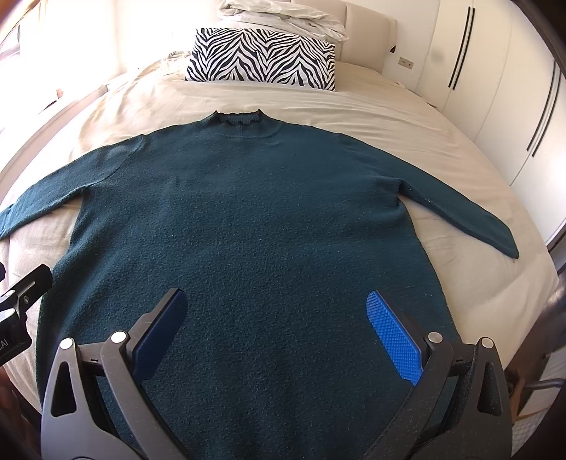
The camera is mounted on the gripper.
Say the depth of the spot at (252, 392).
Approximately 132mm
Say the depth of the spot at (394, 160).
Approximately 354mm
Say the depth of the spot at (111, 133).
Approximately 360mm
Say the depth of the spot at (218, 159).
Approximately 302mm
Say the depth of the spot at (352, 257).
Approximately 218mm
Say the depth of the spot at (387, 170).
Approximately 326mm
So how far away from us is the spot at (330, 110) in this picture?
Approximately 494mm
